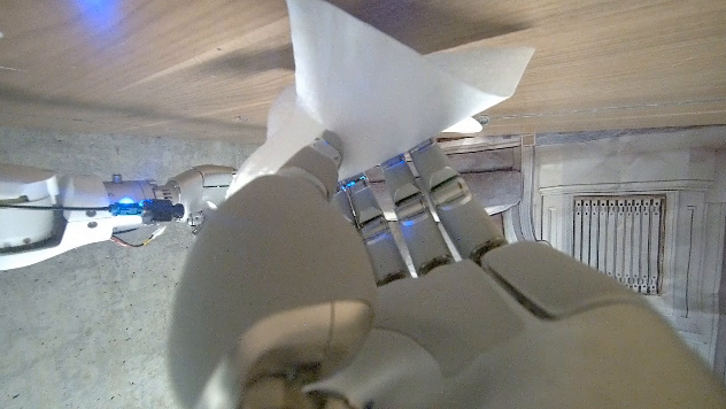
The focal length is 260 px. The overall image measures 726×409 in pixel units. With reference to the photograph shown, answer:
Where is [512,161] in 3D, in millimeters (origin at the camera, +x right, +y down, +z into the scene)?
(356, -93, 623)

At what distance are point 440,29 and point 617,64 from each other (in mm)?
141

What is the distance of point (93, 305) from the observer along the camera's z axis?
598mm

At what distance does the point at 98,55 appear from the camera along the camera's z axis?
0.516 ft

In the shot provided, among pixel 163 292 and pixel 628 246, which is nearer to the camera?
pixel 628 246

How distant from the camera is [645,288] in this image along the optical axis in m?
0.524

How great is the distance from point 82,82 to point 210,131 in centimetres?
36.7

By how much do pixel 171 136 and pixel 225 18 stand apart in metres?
0.693

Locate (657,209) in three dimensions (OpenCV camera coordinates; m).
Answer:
(0.571, 0.010, 0.511)

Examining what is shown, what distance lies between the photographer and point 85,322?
58.7 cm

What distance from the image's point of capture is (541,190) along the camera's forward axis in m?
0.599

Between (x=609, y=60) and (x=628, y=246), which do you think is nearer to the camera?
(x=609, y=60)

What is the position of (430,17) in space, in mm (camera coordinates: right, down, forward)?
(30, -76, 117)

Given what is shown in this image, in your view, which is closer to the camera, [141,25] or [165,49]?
[141,25]

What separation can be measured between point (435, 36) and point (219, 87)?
7.36 inches

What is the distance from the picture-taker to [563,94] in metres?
0.254

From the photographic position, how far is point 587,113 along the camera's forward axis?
1.125 feet

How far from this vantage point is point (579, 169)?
1.855 feet

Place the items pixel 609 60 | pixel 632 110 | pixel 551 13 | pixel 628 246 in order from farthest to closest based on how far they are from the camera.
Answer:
pixel 628 246
pixel 632 110
pixel 609 60
pixel 551 13

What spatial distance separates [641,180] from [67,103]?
3.011 feet

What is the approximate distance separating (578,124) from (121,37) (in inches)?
23.42

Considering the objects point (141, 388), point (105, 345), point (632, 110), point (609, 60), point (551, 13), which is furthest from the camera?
point (141, 388)

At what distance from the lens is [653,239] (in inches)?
20.30
